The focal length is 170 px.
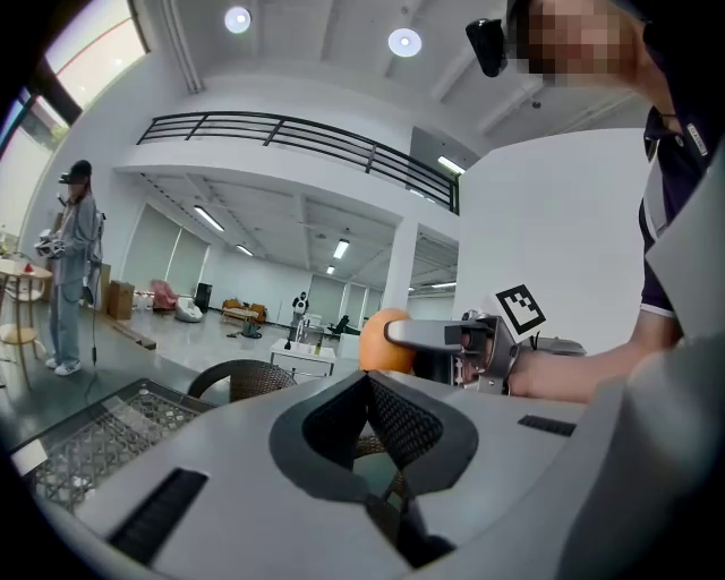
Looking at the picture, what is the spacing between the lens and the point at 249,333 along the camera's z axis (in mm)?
3741

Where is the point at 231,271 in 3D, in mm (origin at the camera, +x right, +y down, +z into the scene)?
(-4148, -544, 4657)

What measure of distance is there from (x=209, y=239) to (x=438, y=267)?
685.0 centimetres

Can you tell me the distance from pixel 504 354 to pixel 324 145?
2765 millimetres

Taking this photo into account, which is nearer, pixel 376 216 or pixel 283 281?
pixel 376 216

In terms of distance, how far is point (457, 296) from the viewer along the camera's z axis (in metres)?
2.022

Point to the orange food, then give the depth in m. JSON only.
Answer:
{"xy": [382, 343], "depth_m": 0.174}

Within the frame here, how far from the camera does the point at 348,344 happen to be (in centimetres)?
439.9

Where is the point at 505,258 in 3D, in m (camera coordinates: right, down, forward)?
(1.494, -0.309, 1.470)

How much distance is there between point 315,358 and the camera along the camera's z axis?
1.582 metres

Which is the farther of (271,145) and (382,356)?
(271,145)

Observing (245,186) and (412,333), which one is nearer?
(412,333)

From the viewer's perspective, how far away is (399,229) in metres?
2.027

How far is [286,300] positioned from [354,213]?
369.7 centimetres

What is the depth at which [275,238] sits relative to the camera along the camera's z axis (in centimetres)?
417.4

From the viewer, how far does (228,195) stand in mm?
2326

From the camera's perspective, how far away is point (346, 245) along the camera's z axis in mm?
3047

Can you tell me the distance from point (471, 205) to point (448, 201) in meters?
0.560
